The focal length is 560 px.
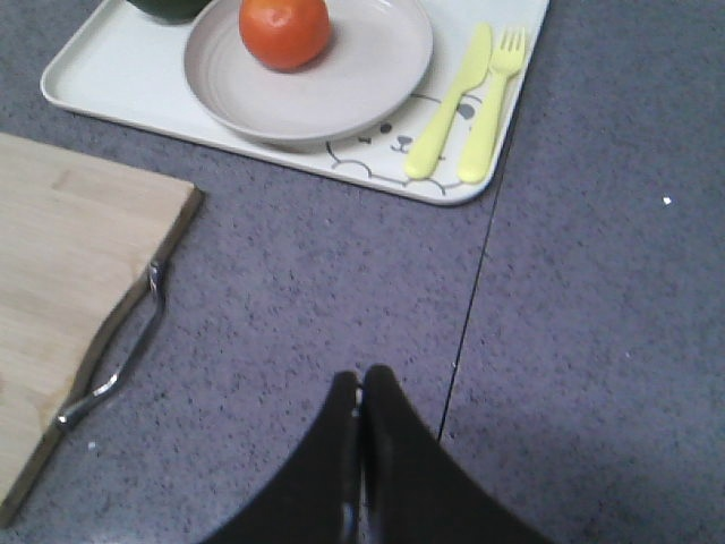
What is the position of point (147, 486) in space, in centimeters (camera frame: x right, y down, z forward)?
(-11.8, 12.7, 31.3)

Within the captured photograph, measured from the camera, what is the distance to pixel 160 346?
1.161 feet

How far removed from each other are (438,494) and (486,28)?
1.528ft

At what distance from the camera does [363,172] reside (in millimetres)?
407

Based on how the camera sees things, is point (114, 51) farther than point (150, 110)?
Yes

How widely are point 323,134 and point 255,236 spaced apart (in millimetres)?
88

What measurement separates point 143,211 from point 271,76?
0.16 meters

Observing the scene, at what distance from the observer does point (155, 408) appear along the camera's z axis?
335 mm

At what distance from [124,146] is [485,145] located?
27.7 cm

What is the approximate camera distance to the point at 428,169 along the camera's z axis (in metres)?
0.40

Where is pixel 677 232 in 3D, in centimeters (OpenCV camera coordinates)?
(21.1, -1.7, 37.3)

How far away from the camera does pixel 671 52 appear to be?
45.4 cm

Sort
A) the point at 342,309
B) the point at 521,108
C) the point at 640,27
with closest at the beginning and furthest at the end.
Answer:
the point at 342,309 → the point at 521,108 → the point at 640,27

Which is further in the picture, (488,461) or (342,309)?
(342,309)

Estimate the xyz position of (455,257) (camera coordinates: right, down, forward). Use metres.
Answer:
(0.065, -0.001, 0.373)

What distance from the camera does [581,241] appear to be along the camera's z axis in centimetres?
37.4

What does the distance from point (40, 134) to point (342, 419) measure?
0.46 meters

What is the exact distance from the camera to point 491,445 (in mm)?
313

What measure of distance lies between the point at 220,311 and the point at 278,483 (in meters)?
0.30

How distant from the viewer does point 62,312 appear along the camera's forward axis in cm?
35.3

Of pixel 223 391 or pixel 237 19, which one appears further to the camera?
pixel 237 19

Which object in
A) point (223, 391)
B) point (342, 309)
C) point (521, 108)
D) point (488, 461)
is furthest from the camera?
point (521, 108)

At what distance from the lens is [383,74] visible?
456 mm
